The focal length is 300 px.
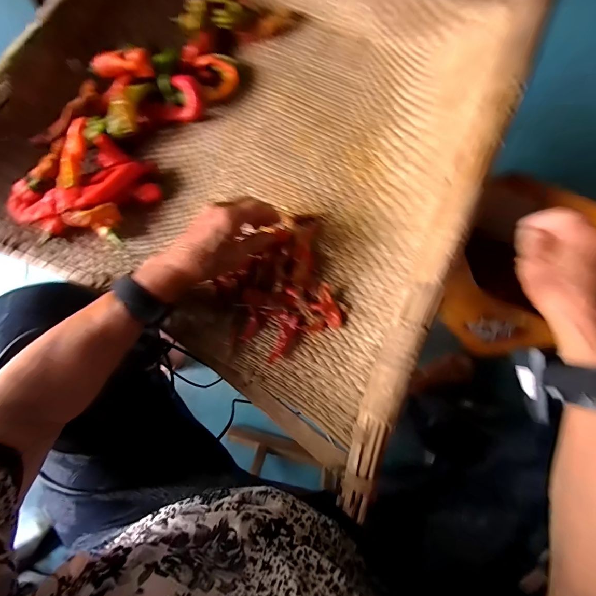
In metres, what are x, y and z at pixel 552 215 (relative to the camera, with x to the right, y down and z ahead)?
(0.255, -0.083, 0.307)

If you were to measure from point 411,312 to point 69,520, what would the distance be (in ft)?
1.420

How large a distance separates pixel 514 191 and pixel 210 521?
2.109 ft

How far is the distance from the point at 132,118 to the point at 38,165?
13.5 centimetres

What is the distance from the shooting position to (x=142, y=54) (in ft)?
1.312

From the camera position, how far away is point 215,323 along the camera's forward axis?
14.60 inches

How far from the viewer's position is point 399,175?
1.376 ft

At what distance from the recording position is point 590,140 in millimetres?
1073

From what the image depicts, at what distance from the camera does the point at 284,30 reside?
0.497 m

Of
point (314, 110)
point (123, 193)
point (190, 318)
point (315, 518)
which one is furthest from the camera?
point (314, 110)

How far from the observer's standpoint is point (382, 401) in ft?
1.024

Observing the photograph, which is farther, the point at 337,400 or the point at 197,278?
the point at 337,400

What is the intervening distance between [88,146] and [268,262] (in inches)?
11.47

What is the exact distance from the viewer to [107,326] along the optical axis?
0.279 metres

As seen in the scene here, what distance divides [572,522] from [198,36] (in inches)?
27.39

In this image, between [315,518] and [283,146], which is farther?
[283,146]

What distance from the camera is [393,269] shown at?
36.9cm

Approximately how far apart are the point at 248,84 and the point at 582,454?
0.588 m

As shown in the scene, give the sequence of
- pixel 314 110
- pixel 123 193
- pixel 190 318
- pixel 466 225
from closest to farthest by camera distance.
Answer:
pixel 466 225
pixel 190 318
pixel 123 193
pixel 314 110

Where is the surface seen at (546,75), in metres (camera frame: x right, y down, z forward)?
(0.871, -0.779, 1.077)

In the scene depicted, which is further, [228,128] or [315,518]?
[228,128]

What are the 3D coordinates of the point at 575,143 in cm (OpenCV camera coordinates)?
(98.7, -55.0, 109.4)

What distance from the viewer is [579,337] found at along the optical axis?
0.253 metres
